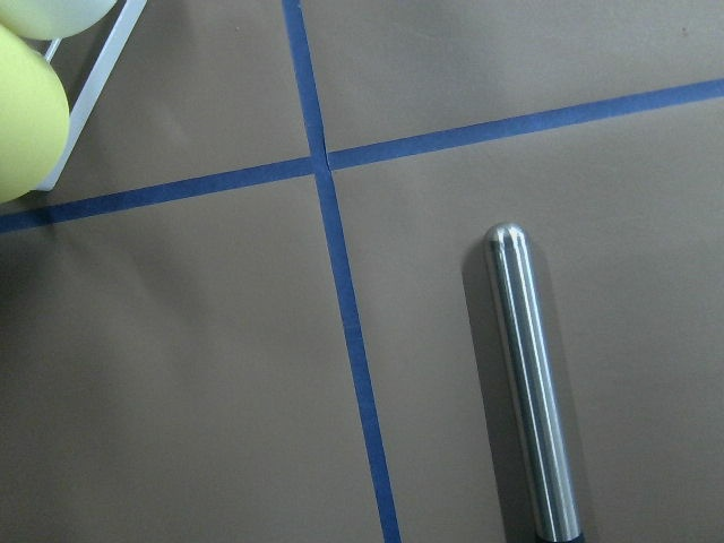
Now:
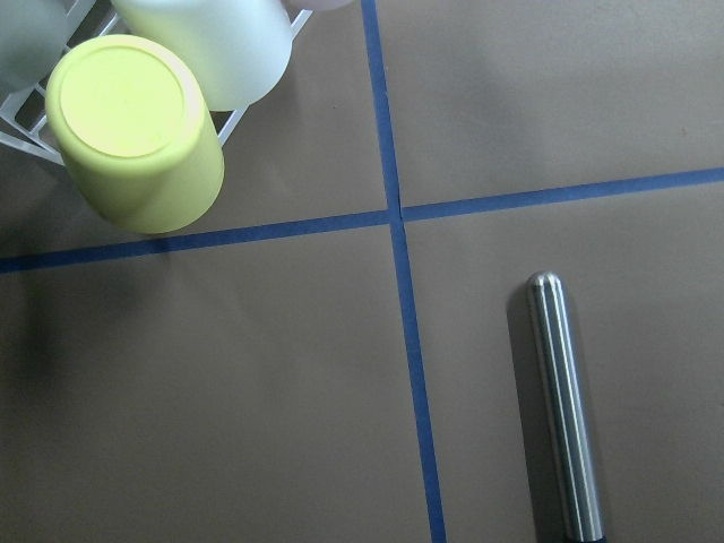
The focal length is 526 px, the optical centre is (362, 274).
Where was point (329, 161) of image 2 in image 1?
[235, 99]
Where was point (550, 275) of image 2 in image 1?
[511, 228]
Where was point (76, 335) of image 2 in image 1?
out of view
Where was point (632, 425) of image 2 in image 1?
[618, 402]
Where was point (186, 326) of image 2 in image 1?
[81, 310]
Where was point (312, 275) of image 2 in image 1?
[225, 242]
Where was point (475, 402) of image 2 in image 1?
[428, 382]
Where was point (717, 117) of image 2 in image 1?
out of view
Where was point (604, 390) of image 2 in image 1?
[583, 362]
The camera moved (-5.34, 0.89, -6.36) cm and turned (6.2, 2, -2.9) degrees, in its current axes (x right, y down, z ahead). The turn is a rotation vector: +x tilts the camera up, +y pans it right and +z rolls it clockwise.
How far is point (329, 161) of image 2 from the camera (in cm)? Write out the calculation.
Same point in image 1: (235, 99)
Lens distortion: small
Without the rotation = (235, 99) rotated by (-6.2, -2, 2.9) degrees = (227, 153)
Shift in x = 227 - 329 = -102 px
Pixels from centre = 227 - 362 = -135 px
Depth = (focal length * move right - pixels from centre * move ahead) / shift = (526 * (-5.34) - (-135) * (-6.36)) / (-102) = (-2808.84 - 858.6) / (-102) = -3667.44 / (-102) = 36.0 cm
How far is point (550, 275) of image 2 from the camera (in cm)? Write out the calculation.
Same point in image 1: (511, 228)
Lens distortion: small
Without the rotation = (511, 228) rotated by (-6.2, -2, 2.9) degrees = (492, 292)
Shift in x = 492 - 550 = -58 px
Pixels from centre = 492 - 362 = 130 px
Depth = (focal length * move right - pixels from centre * move ahead) / shift = (526 * (-5.34) - 130 * (-6.36)) / (-58) = (-2808.84 - (-826.8)) / (-58) = -1982.04 / (-58) = 34.2 cm
